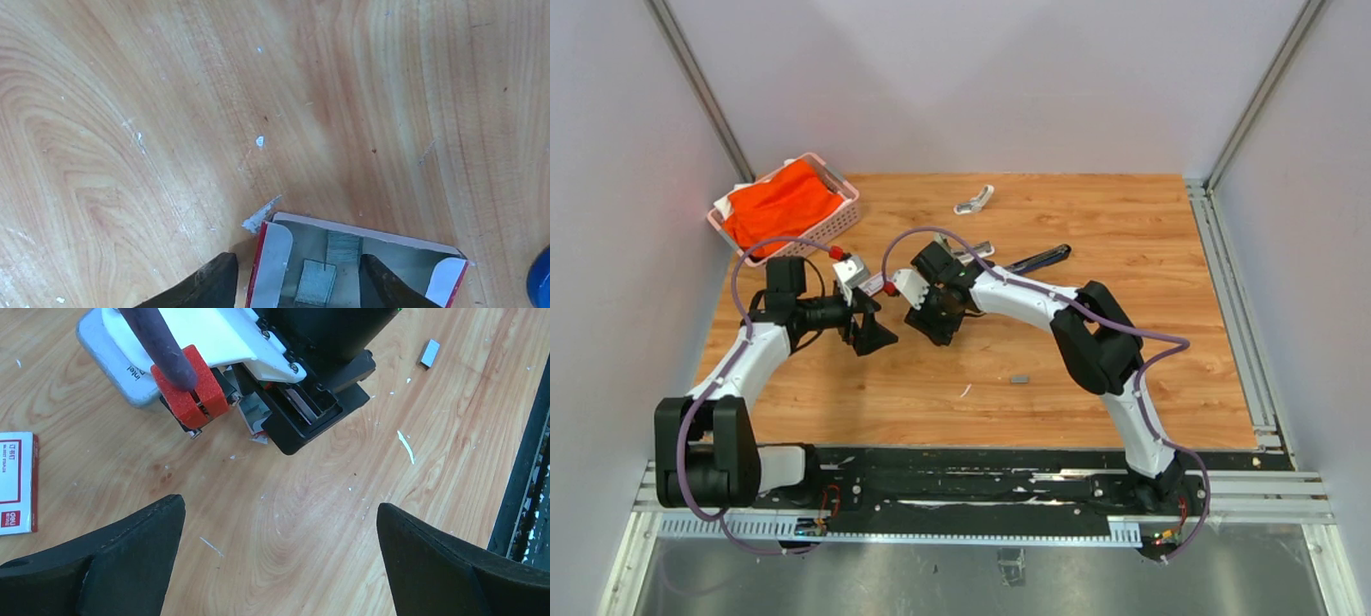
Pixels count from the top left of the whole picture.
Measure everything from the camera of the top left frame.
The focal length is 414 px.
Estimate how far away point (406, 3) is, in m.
0.121
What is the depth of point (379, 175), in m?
0.140
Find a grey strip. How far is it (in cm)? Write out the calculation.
Location: (318, 282)
Edge pixels: (300, 281), (332, 289)
Size in pixels = √((332 - 300)² + (289 - 281)²) = 33 px
Physical size ≈ 1.2 cm
Depth = focal length × physical size / size in pixels = 414 × 1.2 / 33 = 15.1 cm
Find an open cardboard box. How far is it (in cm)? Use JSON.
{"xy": [350, 235], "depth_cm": 14.3}
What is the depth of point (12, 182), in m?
0.142
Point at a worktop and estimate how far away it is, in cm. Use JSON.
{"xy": [138, 84], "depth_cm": 13.0}
